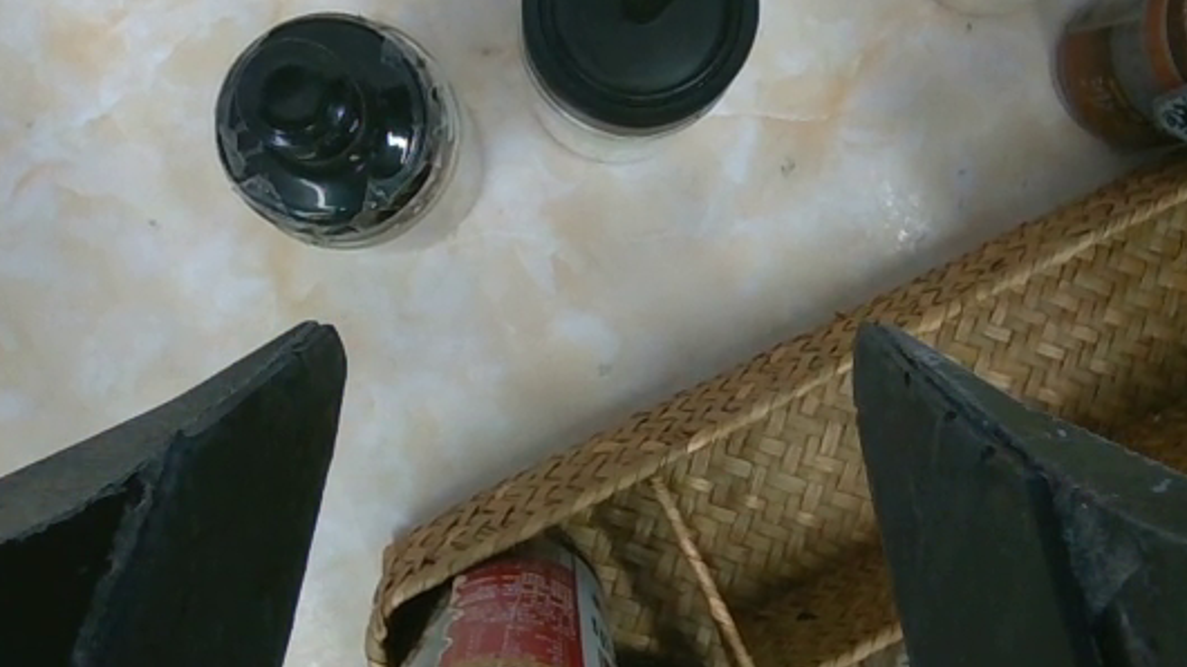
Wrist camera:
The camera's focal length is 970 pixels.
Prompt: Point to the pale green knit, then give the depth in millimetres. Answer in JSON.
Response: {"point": null, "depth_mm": null}

